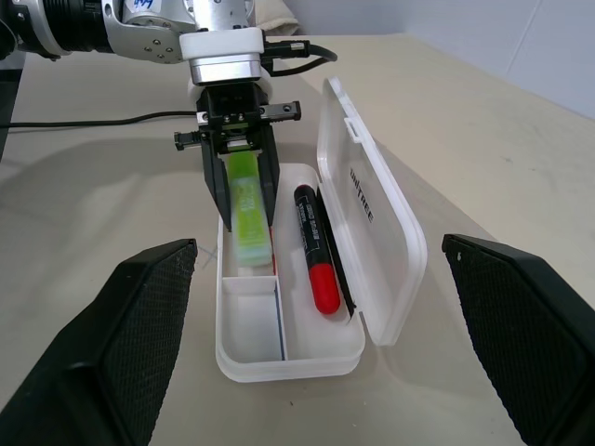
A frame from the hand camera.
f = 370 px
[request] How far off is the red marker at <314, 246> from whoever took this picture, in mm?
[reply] From the viewpoint of this photo, the red marker at <314, 246> is 256 mm away.
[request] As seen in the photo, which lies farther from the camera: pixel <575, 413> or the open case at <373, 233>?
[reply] Looking at pixel <575, 413> and the open case at <373, 233>, the one further back is the open case at <373, 233>.
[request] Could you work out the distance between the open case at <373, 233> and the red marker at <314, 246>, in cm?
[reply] The distance separating the open case at <373, 233> and the red marker at <314, 246> is roughly 5.9 cm.
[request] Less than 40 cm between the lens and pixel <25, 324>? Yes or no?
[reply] yes
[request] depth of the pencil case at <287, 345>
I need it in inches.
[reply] The camera sees the pencil case at <287, 345> at a depth of 8.5 in.
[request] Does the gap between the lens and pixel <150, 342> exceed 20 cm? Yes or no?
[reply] no
